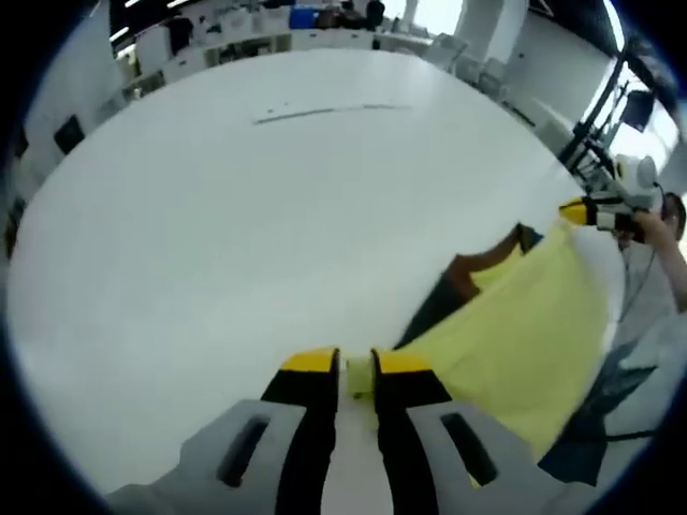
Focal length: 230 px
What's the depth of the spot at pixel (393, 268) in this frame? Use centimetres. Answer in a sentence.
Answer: The camera is 18.8 centimeters from the spot at pixel (393, 268).
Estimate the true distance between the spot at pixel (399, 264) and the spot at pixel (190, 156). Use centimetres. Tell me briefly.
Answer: approx 30.8 centimeters
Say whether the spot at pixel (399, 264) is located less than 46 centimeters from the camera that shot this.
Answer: yes
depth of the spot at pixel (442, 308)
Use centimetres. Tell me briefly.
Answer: Maybe 16.6 centimeters.
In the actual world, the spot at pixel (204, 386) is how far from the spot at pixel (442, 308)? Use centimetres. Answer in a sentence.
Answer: That's roughly 19.6 centimeters.
